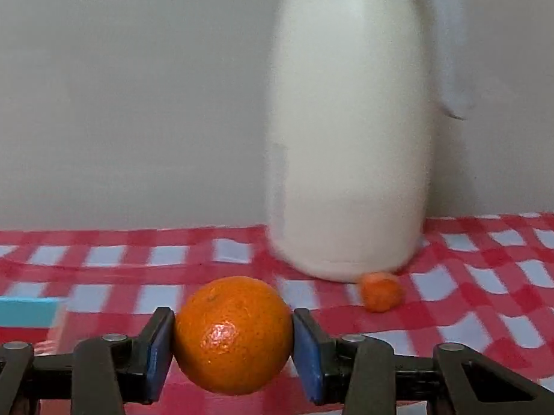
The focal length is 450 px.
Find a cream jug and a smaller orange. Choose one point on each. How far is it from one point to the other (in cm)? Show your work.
Cream jug: pixel (351, 108), depth ~ 27.8 cm
Smaller orange: pixel (381, 291), depth ~ 29.3 cm
Difference across the image ~ 12.4 cm
Depth difference = 29.3 - 27.8 = 1.5 cm
Straight-line distance = sqrt(difference across the image**2 + depth difference**2) = sqrt(12.4**2 + 1.5**2) = 12.5 cm
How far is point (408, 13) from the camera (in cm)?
25.2
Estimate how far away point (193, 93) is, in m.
0.416
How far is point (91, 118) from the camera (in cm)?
42.7
